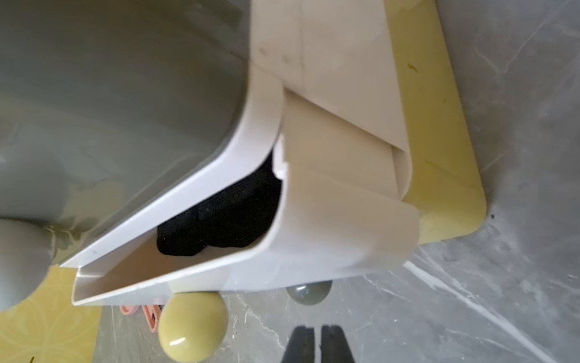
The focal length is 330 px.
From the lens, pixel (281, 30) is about 3.5 in away.
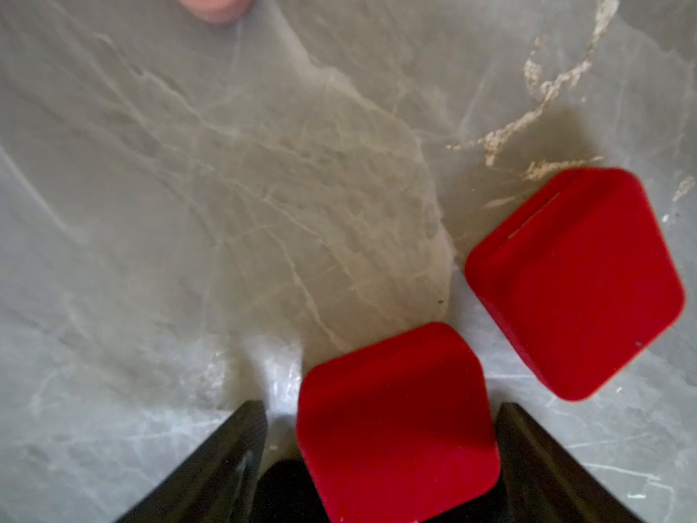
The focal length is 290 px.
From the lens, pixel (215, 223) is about 3.5 in away.
